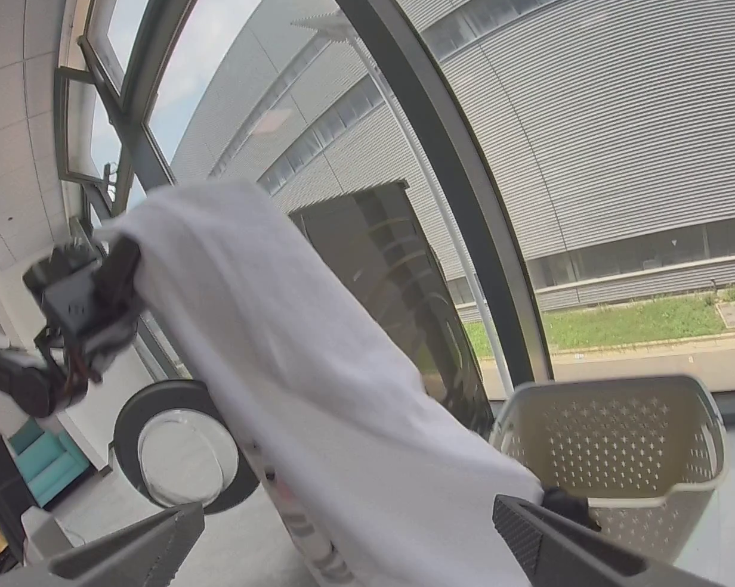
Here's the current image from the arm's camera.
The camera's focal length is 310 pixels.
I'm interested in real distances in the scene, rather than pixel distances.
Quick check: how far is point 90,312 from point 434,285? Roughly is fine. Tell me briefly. Straight line: 53 cm.
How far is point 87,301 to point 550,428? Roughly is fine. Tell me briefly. ~61 cm
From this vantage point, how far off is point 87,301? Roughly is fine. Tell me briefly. I'd say 16 cm.
